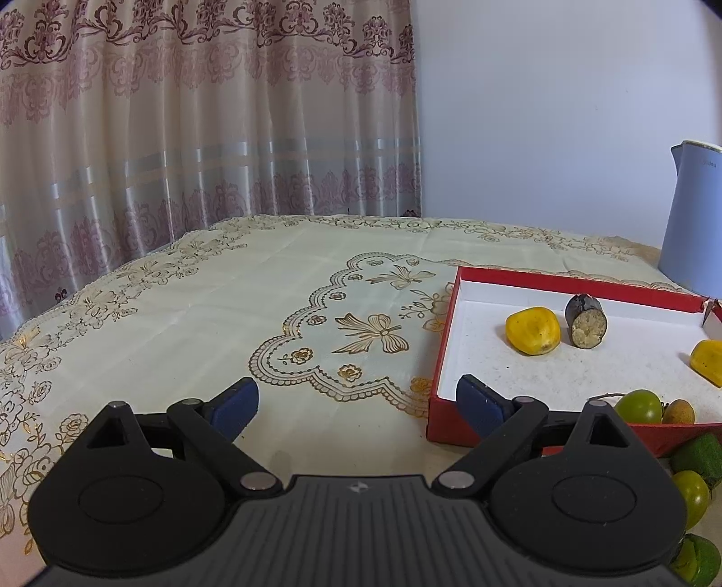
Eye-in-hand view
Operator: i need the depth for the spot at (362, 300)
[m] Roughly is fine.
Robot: About 0.34 metres.
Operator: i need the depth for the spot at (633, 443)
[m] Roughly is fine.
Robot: About 0.06 metres.
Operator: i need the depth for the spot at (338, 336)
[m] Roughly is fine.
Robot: About 0.28 metres.
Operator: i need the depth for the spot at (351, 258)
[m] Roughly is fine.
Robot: About 0.46 metres.
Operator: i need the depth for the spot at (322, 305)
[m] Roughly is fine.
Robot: About 0.33 metres.
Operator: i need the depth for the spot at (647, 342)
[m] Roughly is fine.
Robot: About 0.23 metres.
